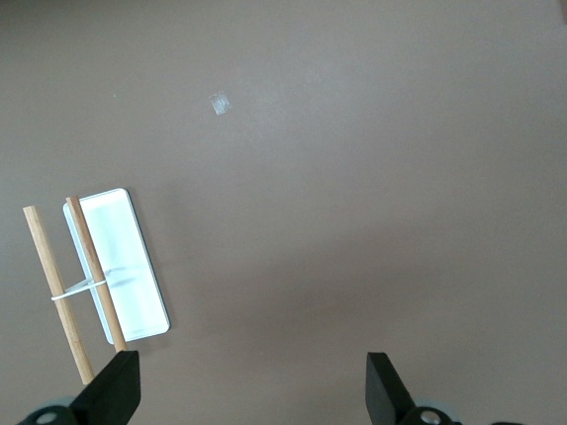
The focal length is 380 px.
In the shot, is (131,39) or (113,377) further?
(131,39)

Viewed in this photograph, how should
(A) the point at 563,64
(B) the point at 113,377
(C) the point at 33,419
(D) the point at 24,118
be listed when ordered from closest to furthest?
(C) the point at 33,419
(B) the point at 113,377
(A) the point at 563,64
(D) the point at 24,118

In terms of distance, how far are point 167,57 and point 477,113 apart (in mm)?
460

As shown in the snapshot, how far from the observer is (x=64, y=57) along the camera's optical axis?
0.568 meters

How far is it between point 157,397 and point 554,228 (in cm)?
68.0

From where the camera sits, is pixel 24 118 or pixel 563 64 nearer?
pixel 563 64

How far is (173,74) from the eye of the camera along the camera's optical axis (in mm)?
565

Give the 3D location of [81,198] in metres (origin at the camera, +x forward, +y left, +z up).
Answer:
(0.593, 0.316, 0.022)

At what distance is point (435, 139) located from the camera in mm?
564

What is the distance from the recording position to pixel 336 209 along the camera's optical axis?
22.89 inches

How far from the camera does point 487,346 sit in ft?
1.966

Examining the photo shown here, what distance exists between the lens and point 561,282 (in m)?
0.583

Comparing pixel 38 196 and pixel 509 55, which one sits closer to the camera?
pixel 509 55

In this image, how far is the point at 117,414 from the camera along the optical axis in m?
0.129

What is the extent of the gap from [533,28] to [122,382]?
0.660m

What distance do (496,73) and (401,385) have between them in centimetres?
56.4

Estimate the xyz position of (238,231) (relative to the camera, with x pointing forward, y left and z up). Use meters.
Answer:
(0.591, 0.069, -0.030)

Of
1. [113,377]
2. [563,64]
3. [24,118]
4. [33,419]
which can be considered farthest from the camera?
[24,118]

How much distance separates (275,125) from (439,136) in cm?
24.2

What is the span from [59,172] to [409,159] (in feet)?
1.755

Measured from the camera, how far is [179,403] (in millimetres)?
631

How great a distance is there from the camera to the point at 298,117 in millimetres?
567

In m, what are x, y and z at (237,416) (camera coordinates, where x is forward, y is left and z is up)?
(0.630, 0.075, -0.339)
